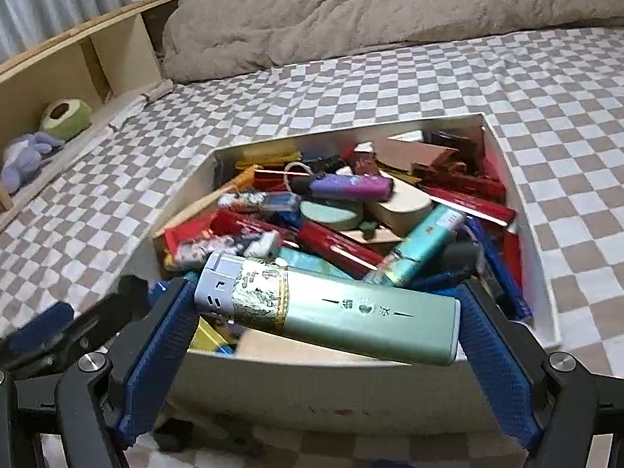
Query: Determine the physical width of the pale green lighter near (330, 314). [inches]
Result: I'd estimate 0.8 in.
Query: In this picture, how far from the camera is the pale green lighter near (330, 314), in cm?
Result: It's roughly 10.0 cm from the lens.
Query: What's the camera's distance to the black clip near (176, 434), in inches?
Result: 8.9 in from the camera.
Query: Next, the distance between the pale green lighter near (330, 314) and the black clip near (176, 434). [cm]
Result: Roughly 23.1 cm in a straight line.
